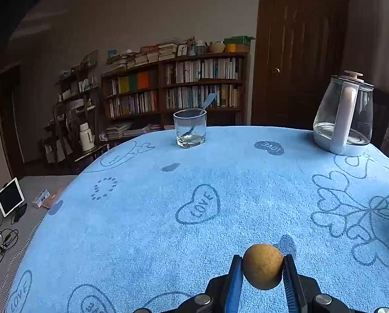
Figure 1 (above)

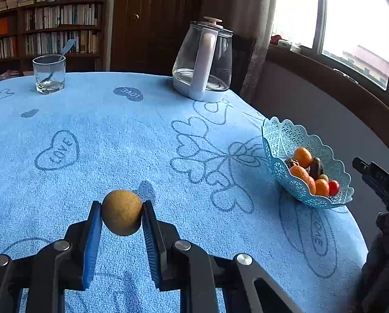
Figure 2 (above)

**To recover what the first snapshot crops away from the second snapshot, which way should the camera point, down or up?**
down

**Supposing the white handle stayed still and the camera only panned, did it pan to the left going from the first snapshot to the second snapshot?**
no

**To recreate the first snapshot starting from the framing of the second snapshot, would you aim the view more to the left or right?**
left

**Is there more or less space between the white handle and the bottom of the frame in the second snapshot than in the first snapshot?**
more

